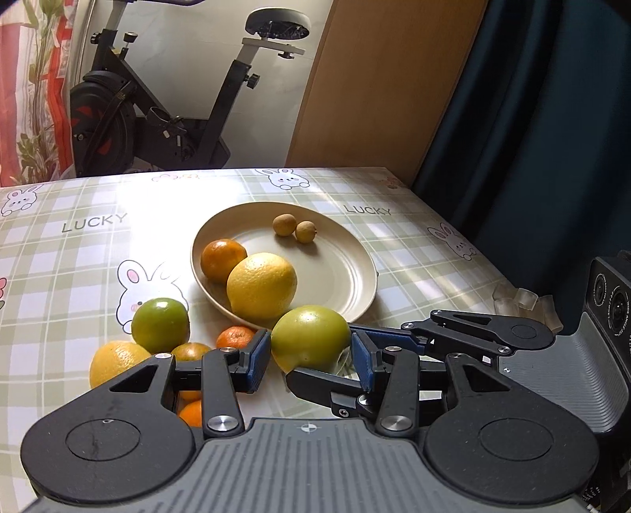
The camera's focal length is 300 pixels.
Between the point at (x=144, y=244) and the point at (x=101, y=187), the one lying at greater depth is the point at (x=101, y=187).
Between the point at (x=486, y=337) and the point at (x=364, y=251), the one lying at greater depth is the point at (x=364, y=251).
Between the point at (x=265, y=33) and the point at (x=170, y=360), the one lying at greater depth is the point at (x=265, y=33).
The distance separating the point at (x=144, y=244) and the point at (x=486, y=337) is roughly 327 millimetres.
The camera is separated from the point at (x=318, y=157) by 657 millimetres.
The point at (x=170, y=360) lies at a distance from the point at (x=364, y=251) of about 276 millimetres.
